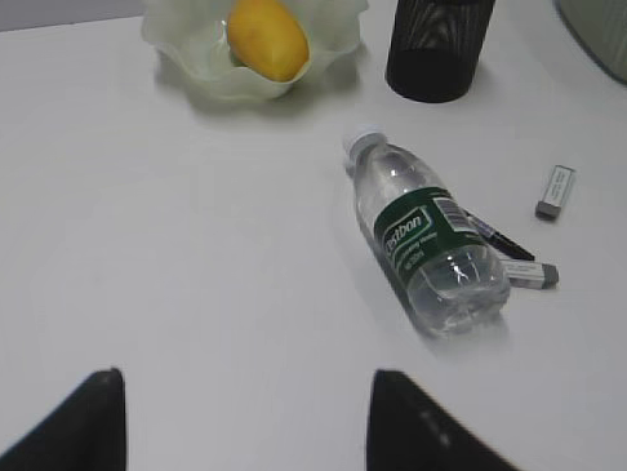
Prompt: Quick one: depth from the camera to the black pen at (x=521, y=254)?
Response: The depth is 44.8 cm.

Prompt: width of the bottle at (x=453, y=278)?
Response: I'd say 5.8 cm.

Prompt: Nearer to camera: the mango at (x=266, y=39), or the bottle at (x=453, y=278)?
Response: Closer: the bottle

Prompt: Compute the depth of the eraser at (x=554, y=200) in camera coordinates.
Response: Its depth is about 47.4 cm.

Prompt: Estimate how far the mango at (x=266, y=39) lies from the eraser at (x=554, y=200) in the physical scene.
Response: That's roughly 27.0 cm.

